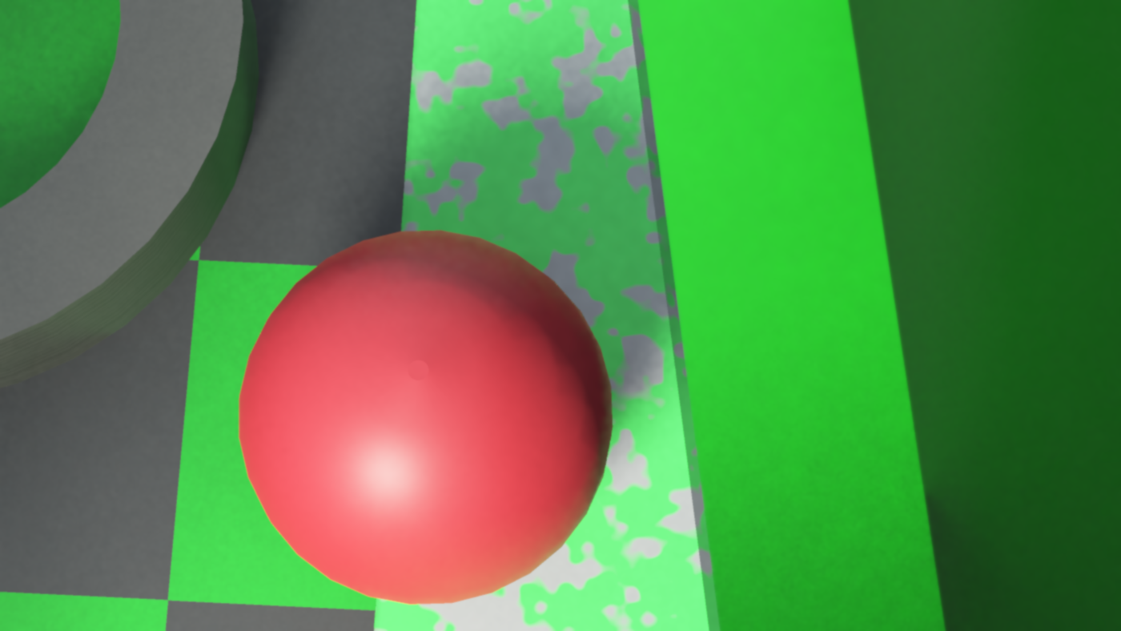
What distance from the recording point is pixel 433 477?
0.349 m

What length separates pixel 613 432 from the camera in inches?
15.97

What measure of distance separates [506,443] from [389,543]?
0.022 meters

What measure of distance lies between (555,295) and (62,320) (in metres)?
0.081

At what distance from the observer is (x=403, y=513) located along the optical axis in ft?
1.152

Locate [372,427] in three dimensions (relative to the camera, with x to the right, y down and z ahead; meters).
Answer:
(-0.026, 0.016, 0.349)

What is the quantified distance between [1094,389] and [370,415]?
514 mm

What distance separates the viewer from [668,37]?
121.7 cm

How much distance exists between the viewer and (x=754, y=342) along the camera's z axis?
1175mm

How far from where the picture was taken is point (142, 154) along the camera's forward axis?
1.287 feet

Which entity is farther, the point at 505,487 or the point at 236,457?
the point at 236,457

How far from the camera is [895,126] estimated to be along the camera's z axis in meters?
1.130

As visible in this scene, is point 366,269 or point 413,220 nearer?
point 366,269

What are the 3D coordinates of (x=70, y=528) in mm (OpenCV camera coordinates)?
(-79, 34, 400)

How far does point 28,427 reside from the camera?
405mm

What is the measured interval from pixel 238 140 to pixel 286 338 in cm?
6.1
